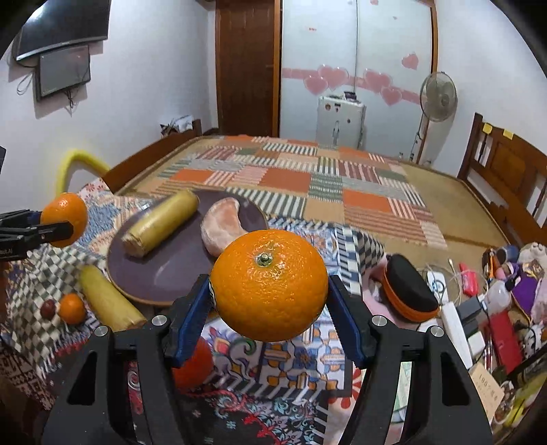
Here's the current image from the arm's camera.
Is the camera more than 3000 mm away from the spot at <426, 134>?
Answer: No
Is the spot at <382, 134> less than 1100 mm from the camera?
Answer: No
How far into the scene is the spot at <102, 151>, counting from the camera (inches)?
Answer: 42.8 in
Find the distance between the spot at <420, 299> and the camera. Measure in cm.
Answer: 25.5 cm
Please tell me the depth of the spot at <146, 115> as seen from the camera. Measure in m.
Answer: 1.429 m
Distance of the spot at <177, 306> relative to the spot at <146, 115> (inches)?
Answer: 77.1 in
